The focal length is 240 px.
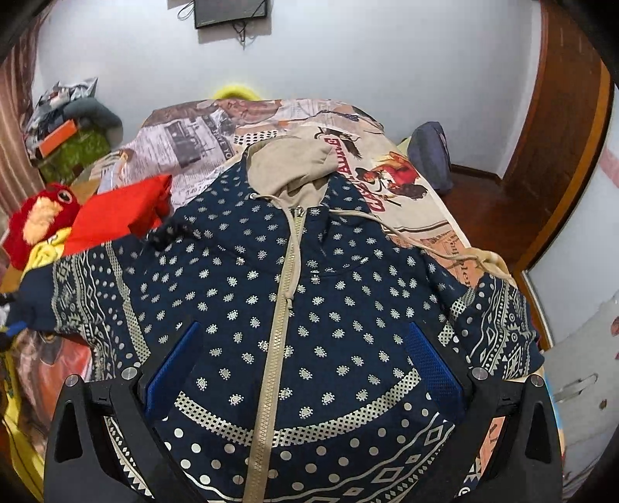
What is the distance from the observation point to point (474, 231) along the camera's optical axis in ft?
3.615

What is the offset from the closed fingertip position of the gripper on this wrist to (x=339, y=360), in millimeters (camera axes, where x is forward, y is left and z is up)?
(69, -32, -57)

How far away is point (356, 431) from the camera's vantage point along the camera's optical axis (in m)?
0.147

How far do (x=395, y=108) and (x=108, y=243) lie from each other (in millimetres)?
1568

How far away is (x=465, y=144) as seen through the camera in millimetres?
1335

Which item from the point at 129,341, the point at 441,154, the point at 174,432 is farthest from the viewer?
the point at 441,154

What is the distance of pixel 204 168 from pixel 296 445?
0.553m

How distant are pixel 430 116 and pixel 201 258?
64.60 inches

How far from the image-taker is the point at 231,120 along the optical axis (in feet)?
1.901

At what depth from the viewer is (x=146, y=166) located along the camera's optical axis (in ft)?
1.458

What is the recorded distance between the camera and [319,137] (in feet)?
1.601

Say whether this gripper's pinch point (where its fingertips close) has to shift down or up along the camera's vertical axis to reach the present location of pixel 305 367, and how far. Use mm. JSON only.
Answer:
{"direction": "down", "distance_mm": 60}

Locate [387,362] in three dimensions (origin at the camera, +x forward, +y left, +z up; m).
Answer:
(0.202, -0.082, -0.102)

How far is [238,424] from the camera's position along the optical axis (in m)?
0.144

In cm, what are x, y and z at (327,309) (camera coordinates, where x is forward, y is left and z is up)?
(23.7, -2.6, -5.4)

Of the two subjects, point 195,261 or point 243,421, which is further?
point 195,261

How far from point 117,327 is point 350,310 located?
0.272m

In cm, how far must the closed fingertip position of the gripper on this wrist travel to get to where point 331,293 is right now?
12.4

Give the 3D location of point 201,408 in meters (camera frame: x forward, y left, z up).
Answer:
(0.150, 0.081, -0.121)

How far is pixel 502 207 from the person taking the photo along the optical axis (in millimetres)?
1293

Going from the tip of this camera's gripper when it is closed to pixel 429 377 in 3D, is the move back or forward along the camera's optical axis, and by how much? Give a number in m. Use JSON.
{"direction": "back", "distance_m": 0.051}

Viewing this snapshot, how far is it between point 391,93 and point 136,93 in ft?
5.310

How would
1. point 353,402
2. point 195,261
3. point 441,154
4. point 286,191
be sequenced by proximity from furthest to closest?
point 441,154 → point 286,191 → point 195,261 → point 353,402

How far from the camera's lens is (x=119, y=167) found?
1.525 ft

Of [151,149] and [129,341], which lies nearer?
[129,341]

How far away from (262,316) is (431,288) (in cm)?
20.1

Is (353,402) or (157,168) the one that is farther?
(157,168)
